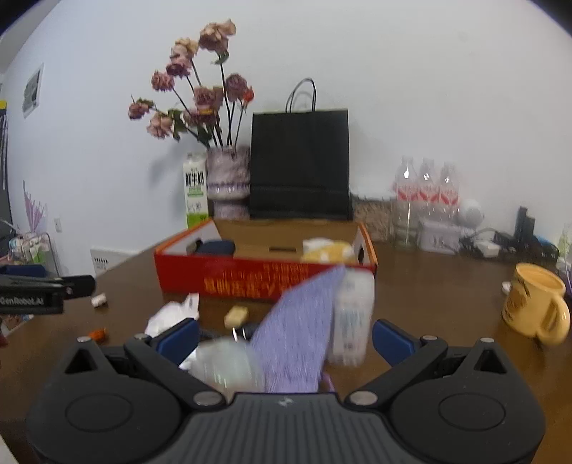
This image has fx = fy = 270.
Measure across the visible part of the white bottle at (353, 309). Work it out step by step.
Physical size ≈ 10.2 cm
Edge pixels: (345, 366), (359, 270)
Size in the image = √((359 − 345)² + (366 − 270)²) = 97 px
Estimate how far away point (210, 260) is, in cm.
35.7
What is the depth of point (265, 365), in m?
0.235
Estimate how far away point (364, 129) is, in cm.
64.9
